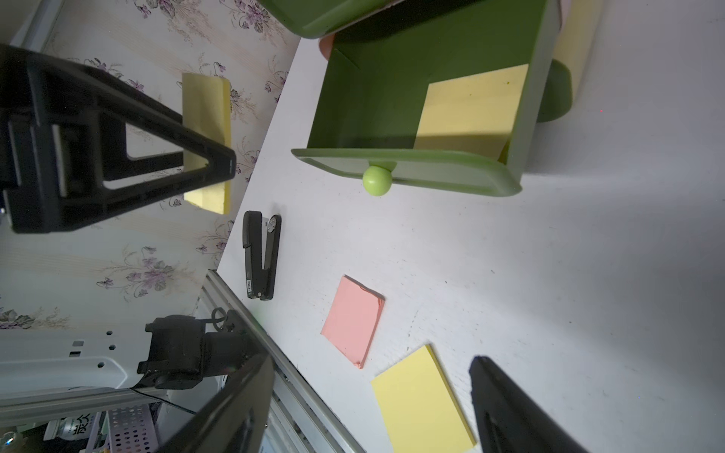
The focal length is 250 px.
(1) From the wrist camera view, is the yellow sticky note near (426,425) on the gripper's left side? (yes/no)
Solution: No
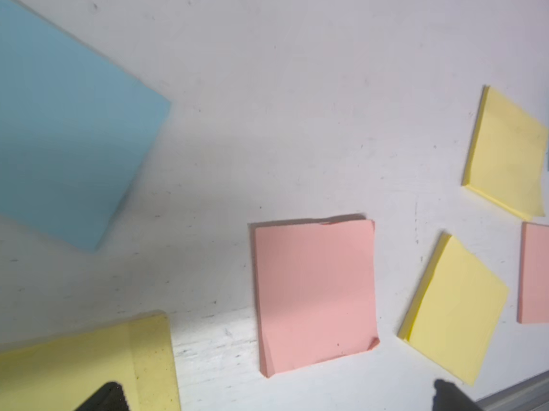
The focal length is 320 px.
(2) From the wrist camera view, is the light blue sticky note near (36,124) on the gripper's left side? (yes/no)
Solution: Yes
